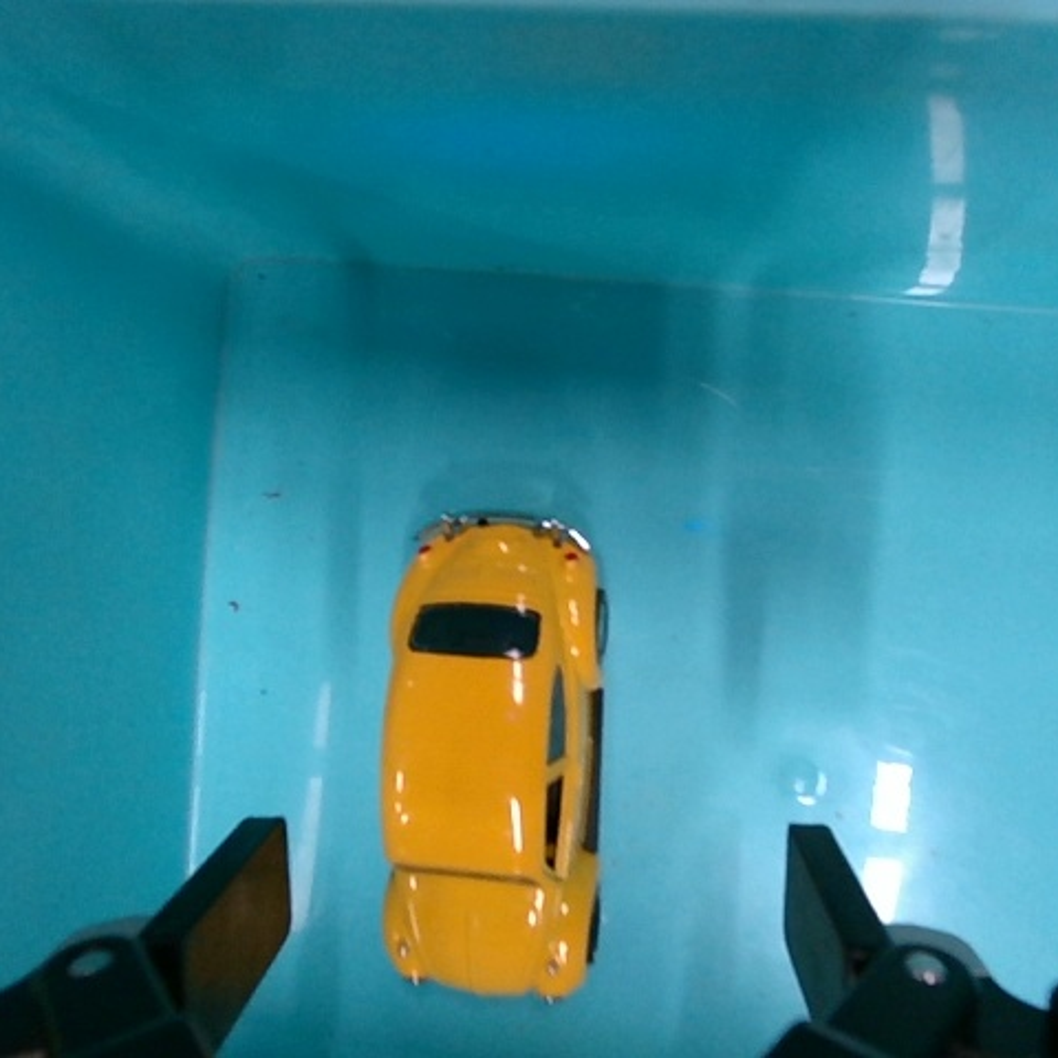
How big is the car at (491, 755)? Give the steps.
True size ≈ 9.8 cm
Opposite edges: (486, 995), (497, 519)
Apparent size = √((497 - 486)² + (995 - 519)²) = 476 px
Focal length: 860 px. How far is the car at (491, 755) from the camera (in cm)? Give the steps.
Distance from the camera = focal length × true size / apparent size = 860 × 9.8 / 476 = 17.7 cm
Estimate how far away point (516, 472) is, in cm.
20.2
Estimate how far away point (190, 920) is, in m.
0.117
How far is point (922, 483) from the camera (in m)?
0.189
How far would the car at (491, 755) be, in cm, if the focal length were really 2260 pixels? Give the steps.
Distance from the camera = focal length × true size / apparent size = 2260 × 9.8 / 476 = 46.5 cm
